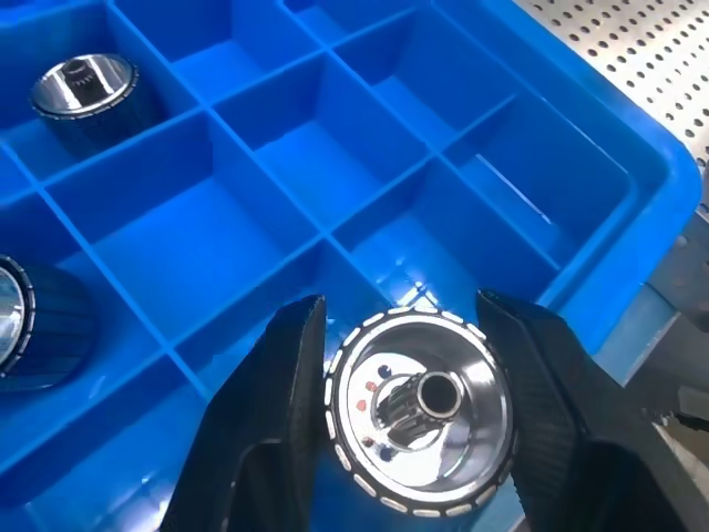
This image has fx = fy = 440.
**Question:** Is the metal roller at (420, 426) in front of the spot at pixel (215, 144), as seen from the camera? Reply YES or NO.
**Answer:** YES

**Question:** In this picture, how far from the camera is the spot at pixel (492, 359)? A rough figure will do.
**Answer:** about 4 in

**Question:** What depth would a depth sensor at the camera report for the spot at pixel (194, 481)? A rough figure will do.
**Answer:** about 2 in

